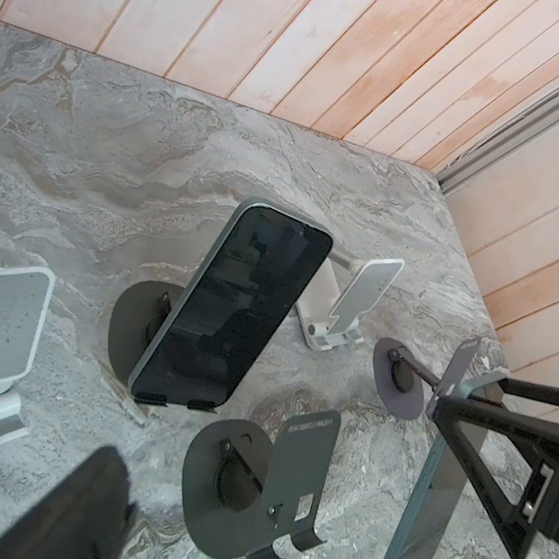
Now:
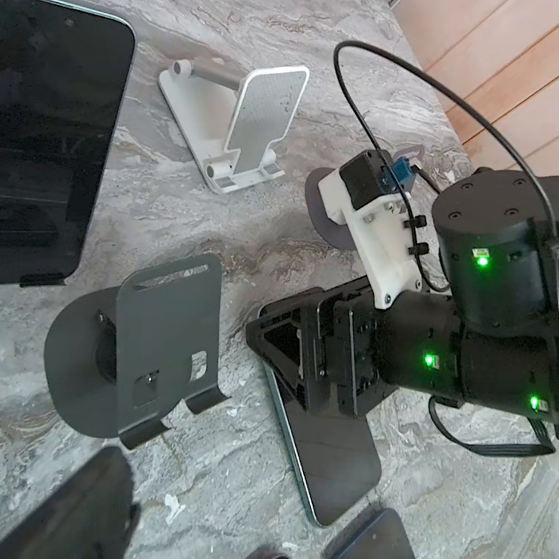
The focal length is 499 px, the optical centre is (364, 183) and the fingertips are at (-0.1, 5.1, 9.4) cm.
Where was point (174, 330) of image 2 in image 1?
[302, 471]
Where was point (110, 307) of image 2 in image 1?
[246, 440]
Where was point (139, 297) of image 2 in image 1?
[286, 438]
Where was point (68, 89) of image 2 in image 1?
[282, 273]
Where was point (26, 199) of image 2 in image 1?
[223, 343]
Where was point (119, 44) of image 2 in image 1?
[322, 248]
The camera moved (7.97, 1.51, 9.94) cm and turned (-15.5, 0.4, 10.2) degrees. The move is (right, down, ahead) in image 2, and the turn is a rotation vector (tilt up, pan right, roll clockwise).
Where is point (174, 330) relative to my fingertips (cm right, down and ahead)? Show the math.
In image 1: (302, 471)
Lens distortion: small
Without the rotation = (302, 471) rotated by (15.5, -0.4, -10.2) degrees = (341, 318)
Parallax in x = 341 - 174 = 167 px
Pixels from centre = 341 - 364 = -23 px
Depth = (focal length * move right - pixels from centre * move ahead) / parallax = (499 * 7.97 - (-23) * 9.94) / 167 = (3977.03 - (-228.62)) / 167 = 4205.65 / 167 = 25.2 cm
Right of the camera ~ -9.6 cm
Down from the camera ~ 6.9 cm
From the fingertips = (right, down, depth) - fingertips = (-9.6, 6.9, 25.2) - (-0.1, 5.1, 9.4) = (-9.5, 1.8, 15.8) cm
Between the fingers? no
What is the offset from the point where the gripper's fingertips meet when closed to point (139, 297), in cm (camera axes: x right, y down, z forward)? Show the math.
In image 1: (286, 438)
Lens distortion: small
Without the rotation = (286, 438) rotated by (15.5, -0.4, -10.2) degrees = (321, 295)
Parallax in x = 321 - 139 = 182 px
Pixels from centre = 321 - 364 = -43 px
Depth = (focal length * move right - pixels from centre * move ahead) / parallax = (499 * 7.97 - (-43) * 9.94) / 182 = (3977.03 - (-427.42)) / 182 = 4404.45 / 182 = 24.2 cm
Right of the camera ~ -10.9 cm
Down from the camera ~ 5.2 cm
From the fingertips = (right, down, depth) - fingertips = (-10.9, 5.2, 24.2) - (-0.1, 5.1, 9.4) = (-10.8, 0.1, 14.8) cm
Between the fingers? no
